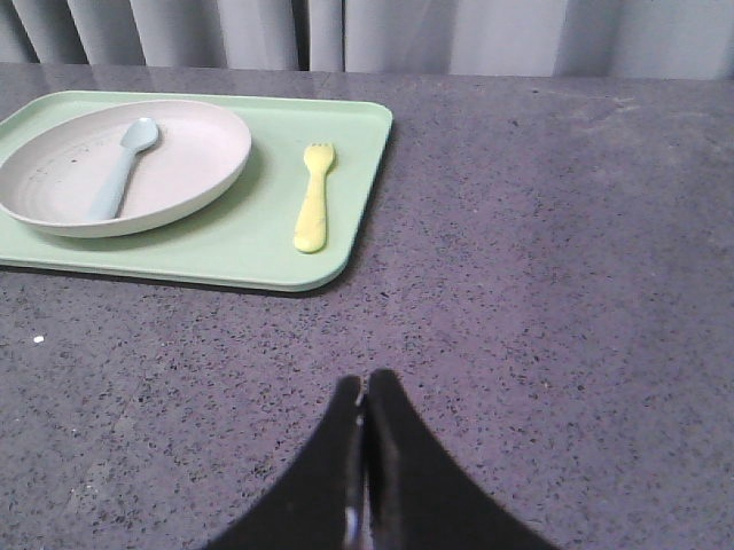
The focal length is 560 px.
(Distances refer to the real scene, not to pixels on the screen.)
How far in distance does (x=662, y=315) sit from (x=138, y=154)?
42.5 centimetres

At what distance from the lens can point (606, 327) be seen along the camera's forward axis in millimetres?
330

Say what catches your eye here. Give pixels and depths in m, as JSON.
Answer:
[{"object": "light-green tray", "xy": [254, 246], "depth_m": 0.398}, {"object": "pale blue utensil", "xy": [120, 171], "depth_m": 0.467}, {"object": "pale pinkish-white plate", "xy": [173, 162], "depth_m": 0.484}, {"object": "yellow fork", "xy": [312, 197], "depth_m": 0.435}]

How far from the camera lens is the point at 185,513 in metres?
0.257

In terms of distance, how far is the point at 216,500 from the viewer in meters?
0.261

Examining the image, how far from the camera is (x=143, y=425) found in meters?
0.293

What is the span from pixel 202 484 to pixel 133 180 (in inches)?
11.14

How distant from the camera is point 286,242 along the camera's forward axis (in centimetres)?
40.0

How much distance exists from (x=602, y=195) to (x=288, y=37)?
15.56 inches

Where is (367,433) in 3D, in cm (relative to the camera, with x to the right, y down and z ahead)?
(0.1, 2.7, 8.9)

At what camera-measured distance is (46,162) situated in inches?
18.86

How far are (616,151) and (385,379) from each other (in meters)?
0.440

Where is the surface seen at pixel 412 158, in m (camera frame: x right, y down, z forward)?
(0.042, -0.089, 0.487)

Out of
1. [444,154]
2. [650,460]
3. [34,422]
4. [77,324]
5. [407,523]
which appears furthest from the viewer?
[444,154]

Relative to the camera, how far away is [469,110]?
1.814ft

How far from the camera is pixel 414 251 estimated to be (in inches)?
15.37

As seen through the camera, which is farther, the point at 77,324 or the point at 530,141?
the point at 530,141

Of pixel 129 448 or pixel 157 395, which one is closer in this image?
pixel 129 448
